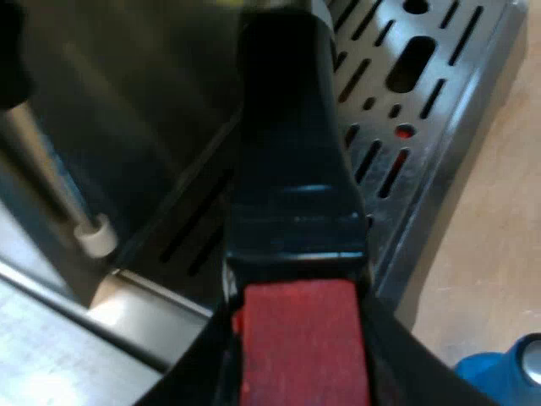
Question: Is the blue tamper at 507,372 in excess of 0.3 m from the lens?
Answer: No

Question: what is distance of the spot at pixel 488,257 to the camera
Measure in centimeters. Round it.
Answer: 30 cm

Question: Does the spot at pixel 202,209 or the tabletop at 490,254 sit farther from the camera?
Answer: The tabletop at 490,254

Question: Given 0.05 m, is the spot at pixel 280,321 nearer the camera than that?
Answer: No

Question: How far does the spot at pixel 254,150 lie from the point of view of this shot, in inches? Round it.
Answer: 4 in

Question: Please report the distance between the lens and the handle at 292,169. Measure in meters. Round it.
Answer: 0.10 m

